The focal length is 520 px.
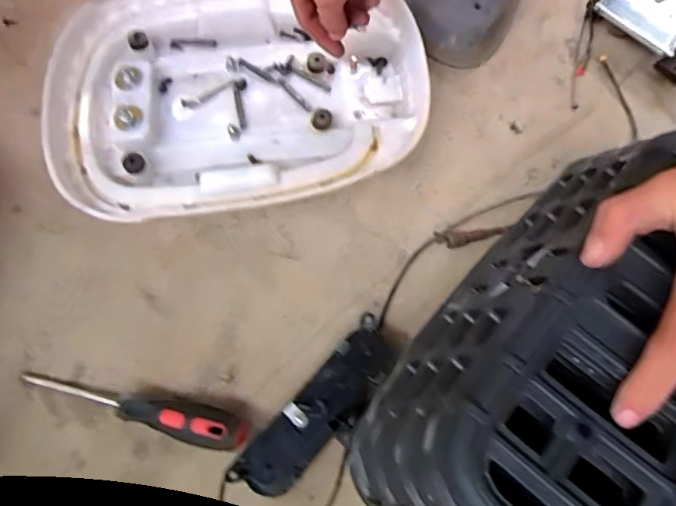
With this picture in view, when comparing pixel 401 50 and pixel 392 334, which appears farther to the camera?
pixel 401 50

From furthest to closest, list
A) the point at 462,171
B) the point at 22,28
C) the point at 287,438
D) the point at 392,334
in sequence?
the point at 22,28
the point at 462,171
the point at 392,334
the point at 287,438

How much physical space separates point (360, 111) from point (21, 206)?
0.34 metres

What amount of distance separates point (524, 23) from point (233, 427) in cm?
50.5

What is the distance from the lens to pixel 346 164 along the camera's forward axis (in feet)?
1.58

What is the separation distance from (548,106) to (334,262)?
0.911 feet

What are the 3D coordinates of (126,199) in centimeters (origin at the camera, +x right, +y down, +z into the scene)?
(-19.8, -5.0, 48.6)

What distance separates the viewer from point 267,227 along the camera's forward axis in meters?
0.49

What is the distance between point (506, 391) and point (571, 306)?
2.17 inches

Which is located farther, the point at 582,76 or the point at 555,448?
the point at 582,76

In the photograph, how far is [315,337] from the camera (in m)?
0.46

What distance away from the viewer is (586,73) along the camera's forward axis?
1.786 feet

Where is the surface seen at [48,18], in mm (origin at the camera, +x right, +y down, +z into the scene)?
(-326, -264, 586)

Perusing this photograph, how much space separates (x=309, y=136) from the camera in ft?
1.68

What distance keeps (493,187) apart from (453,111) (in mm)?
98

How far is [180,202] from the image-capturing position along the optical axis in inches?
18.92

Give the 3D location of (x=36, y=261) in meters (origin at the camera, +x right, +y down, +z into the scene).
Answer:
(-0.281, 0.008, 0.487)

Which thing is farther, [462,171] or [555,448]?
[462,171]

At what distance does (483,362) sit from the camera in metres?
0.27

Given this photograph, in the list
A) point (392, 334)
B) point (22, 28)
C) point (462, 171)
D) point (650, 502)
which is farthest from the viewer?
point (22, 28)

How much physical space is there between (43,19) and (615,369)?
2.147 feet

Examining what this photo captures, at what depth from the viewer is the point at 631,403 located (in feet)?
0.81

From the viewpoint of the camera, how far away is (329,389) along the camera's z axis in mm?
420
